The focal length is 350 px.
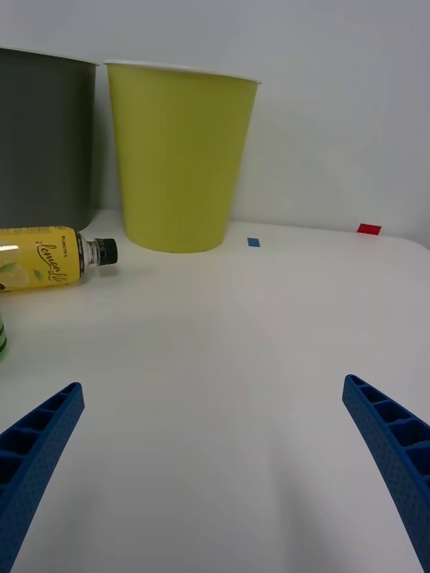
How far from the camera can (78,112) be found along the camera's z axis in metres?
0.452

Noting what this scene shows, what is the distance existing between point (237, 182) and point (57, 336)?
0.435 metres

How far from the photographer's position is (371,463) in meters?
0.235

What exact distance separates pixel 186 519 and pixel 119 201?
1.795 ft

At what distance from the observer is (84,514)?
7.44 inches

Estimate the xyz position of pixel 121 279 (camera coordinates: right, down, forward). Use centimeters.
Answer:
(-11.1, -0.9, 42.1)

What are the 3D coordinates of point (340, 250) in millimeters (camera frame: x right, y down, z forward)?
(213, -62, 587)

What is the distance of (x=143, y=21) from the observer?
50.3 cm

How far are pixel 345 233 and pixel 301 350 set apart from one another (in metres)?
0.411

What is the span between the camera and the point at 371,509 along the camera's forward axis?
8.18 inches

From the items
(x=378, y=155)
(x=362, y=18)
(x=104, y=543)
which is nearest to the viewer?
(x=104, y=543)

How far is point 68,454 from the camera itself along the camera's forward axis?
218mm

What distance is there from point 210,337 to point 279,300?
0.118m

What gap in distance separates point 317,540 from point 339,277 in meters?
0.359

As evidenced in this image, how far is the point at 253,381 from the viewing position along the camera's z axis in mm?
292

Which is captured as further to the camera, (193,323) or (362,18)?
(362,18)

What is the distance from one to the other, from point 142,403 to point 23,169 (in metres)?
0.350

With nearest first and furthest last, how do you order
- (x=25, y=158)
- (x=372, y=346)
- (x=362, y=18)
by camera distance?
(x=372, y=346) → (x=25, y=158) → (x=362, y=18)

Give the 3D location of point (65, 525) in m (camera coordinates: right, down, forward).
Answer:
(-0.078, 0.126, 0.183)

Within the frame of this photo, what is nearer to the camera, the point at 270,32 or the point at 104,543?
the point at 104,543

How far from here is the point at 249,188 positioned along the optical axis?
0.639 m

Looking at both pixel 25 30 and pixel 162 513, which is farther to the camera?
pixel 25 30

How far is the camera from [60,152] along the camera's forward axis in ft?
1.488
